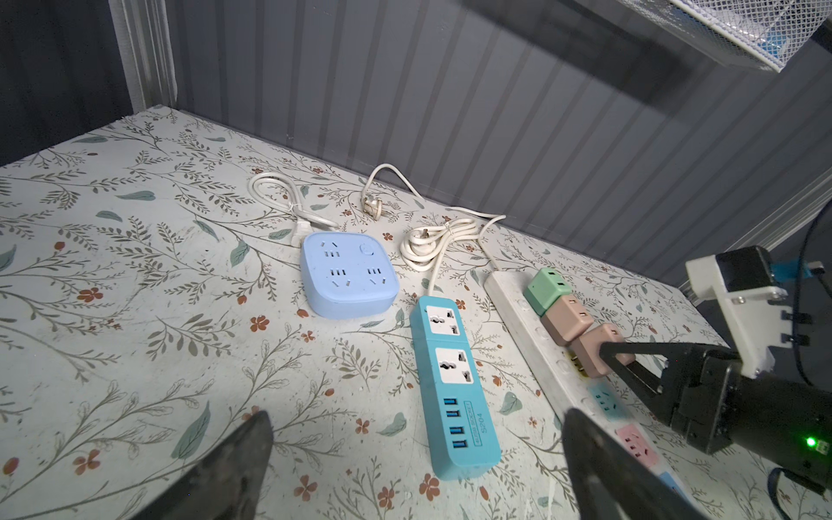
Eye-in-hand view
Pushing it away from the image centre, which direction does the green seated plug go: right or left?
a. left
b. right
b
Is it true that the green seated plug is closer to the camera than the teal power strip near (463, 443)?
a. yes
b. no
b
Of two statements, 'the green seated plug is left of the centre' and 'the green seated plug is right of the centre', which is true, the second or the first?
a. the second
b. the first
a
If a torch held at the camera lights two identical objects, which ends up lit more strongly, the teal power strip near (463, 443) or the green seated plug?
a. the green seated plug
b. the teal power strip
b
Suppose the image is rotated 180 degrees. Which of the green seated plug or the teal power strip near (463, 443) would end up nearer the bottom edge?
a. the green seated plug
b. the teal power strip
a
